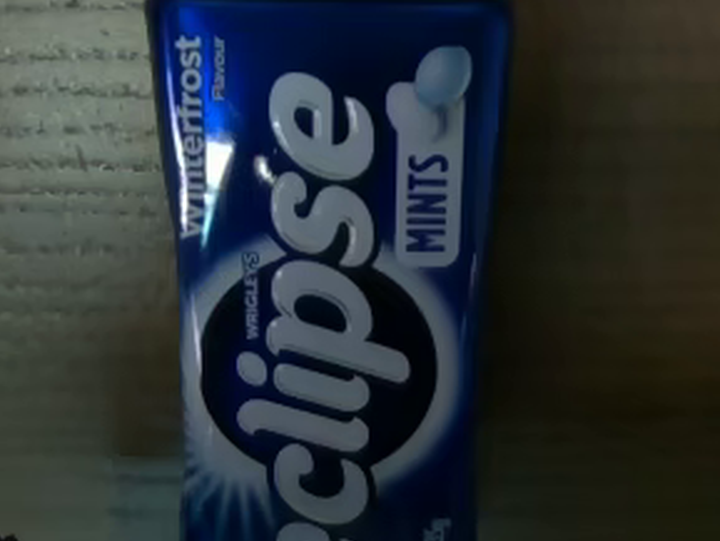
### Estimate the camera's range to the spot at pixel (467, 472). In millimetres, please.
88 mm

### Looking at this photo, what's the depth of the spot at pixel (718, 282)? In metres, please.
0.112 m

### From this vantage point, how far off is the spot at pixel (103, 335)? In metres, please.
0.116 m

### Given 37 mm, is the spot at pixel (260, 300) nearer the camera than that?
no

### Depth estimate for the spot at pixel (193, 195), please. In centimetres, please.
8.2 cm

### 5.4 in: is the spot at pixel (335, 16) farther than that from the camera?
no

